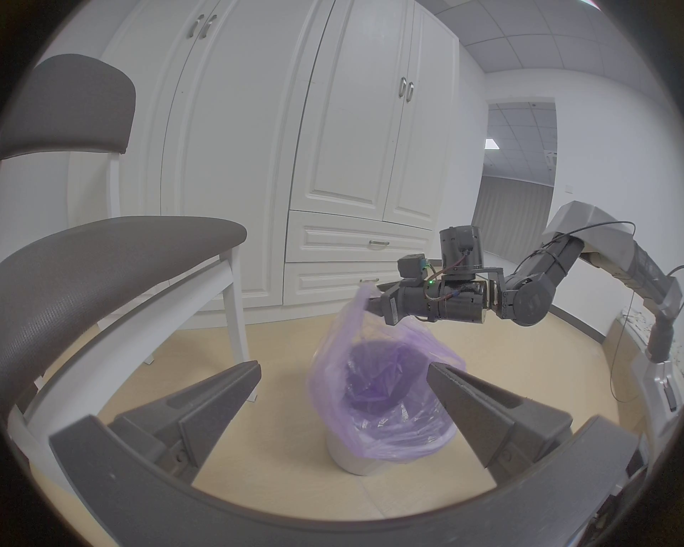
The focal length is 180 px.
depth of the spot at 367,114	21.5 inches
deeper of the spot at 357,187 and the spot at 202,145	the spot at 357,187
distant one of the spot at 347,185, the spot at 450,192	the spot at 450,192
